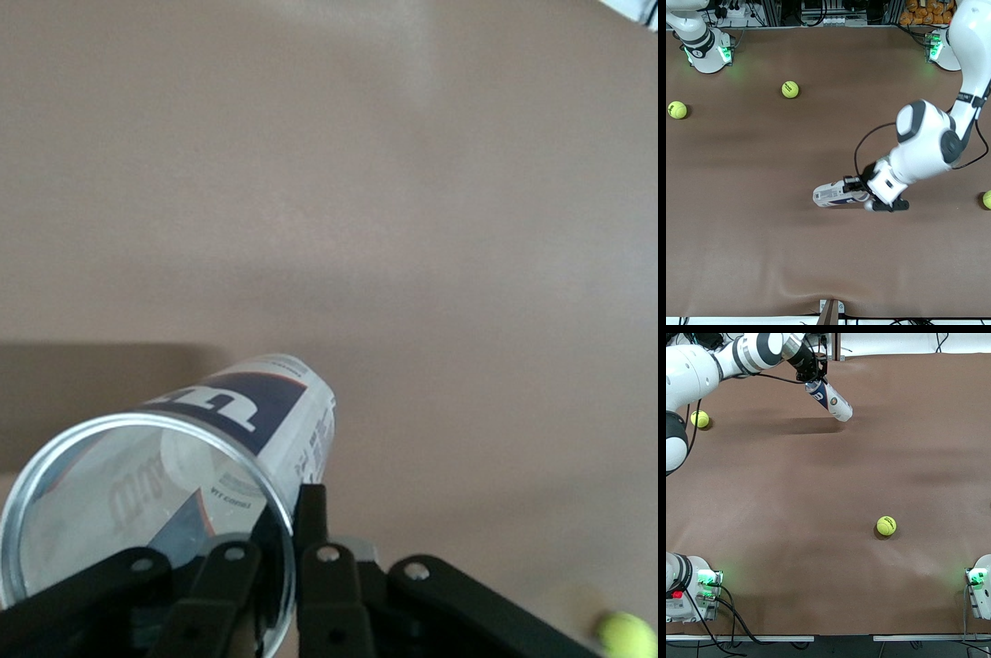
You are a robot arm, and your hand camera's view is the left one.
(1) Is the can at pixel (252, 425) nearer to the point the photo was taken from than point (328, 243)? Write 1 for yes and 0 for no.
Solution: 1
(2) How far is point (271, 375) from me, looking through this camera?
Solution: Approximately 20.3 cm.
(3) Seen from the camera, which is farther off, point (233, 397) or point (581, 588)?
Solution: Point (581, 588) is further.
(4) distance from camera to point (355, 364)?
Solution: The depth is 43.4 cm.
(5) Checking: how far is the can at pixel (252, 425) from point (432, 195)?
Solution: Roughly 35.1 cm in a straight line.
(6) Compare the depth of point (573, 190) and point (432, 195); which is closer to the camera?
Solution: Point (432, 195), by the look of it.
(7) If I drew a straight line from point (581, 588) to point (233, 397), how long would it be?
Solution: Best guess: 70.3 cm.
